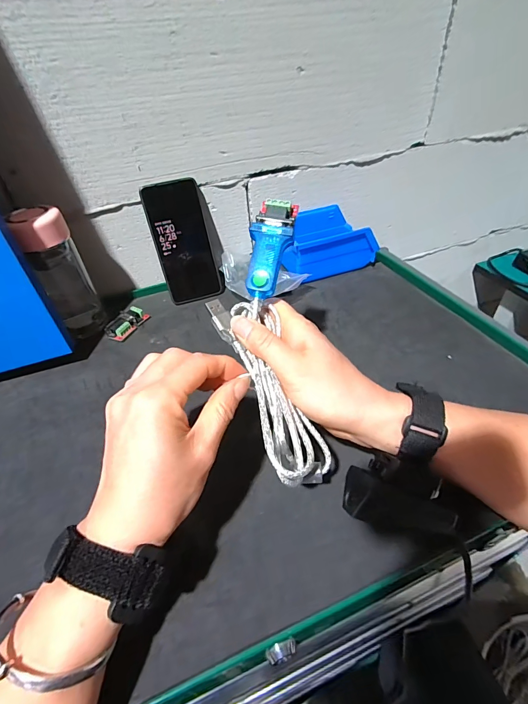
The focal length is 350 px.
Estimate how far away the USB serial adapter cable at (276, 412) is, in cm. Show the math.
Edges: (264, 201), (304, 485)
True size ≈ 21.4 cm
Apparent size = √((304 − 264)² + (485 − 201)²) = 287 px
Depth = focal length × true size / apparent size = 350 × 21.4 / 287 = 26.1 cm
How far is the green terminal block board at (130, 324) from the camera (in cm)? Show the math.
Edges: (108, 338), (141, 308)
True size ≈ 6.1 cm
Apparent size = √((141 − 108)² + (338 − 308)²) = 45 px
Depth = focal length × true size / apparent size = 350 × 6.1 / 45 = 47.4 cm
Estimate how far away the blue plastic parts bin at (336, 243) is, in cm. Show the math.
Edges: (286, 250), (379, 249)
True size ≈ 14.8 cm
Apparent size = √((379 − 286)² + (250 − 249)²) = 93 px
Depth = focal length × true size / apparent size = 350 × 14.8 / 93 = 55.7 cm
